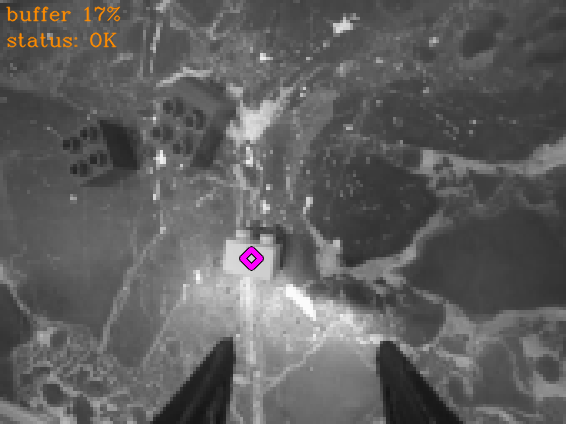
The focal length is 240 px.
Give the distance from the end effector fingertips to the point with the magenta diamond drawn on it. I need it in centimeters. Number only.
6.2
